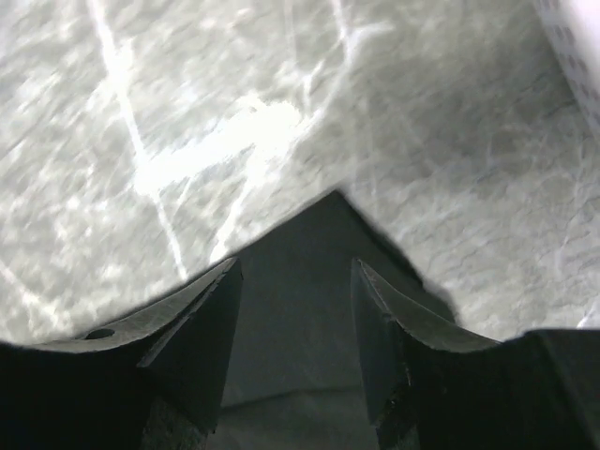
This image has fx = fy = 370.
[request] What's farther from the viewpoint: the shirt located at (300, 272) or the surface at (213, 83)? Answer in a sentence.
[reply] Of the shirt located at (300, 272) and the surface at (213, 83), the one farther from the camera is the shirt located at (300, 272).
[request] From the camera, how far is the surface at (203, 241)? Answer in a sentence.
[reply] From the lens, the surface at (203, 241) is about 21.6 centimetres away.
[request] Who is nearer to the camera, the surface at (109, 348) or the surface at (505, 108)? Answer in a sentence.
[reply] Of the surface at (109, 348) and the surface at (505, 108), the one in front from the camera's view is the surface at (109, 348).
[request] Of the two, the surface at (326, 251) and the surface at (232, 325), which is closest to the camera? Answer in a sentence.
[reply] Checking the surface at (326, 251) against the surface at (232, 325), the one with less depth is the surface at (232, 325).
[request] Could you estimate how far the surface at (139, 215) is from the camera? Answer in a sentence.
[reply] The distance from the camera to the surface at (139, 215) is 21.7 centimetres.
